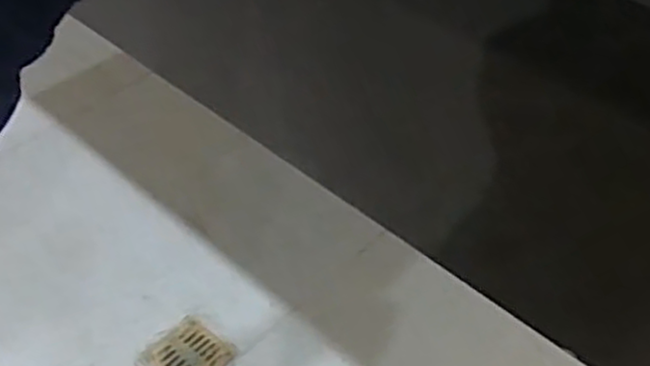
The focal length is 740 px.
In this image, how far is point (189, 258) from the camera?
1146 mm

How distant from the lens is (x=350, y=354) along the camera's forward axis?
3.401ft

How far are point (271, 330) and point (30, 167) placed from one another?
0.538 meters

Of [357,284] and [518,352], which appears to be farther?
[357,284]

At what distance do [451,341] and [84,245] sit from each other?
23.04 inches

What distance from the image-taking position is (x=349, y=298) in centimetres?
108.0

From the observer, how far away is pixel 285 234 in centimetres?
116.2

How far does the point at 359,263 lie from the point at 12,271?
0.525m

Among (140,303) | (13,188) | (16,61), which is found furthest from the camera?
(13,188)

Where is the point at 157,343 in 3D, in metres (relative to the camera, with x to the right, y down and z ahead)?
(-0.233, 0.223, 1.032)

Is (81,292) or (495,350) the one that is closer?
(495,350)

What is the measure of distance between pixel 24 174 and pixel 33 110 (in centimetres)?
15.5

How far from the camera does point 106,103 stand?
138.7 centimetres

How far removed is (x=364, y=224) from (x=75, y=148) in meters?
0.545

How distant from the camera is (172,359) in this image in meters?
1.017

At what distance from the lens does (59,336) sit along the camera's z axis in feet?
3.410

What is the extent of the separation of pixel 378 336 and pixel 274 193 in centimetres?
30.7

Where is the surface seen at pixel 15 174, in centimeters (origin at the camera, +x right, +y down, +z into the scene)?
(-52.4, -1.5, 125.7)

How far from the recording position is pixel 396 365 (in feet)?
3.330

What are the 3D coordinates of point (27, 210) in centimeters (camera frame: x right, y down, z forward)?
(-48.5, 4.4, 120.7)

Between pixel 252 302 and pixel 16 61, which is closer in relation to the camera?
pixel 16 61

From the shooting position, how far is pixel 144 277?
111.1cm

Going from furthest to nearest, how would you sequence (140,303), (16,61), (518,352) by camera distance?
(140,303) → (518,352) → (16,61)
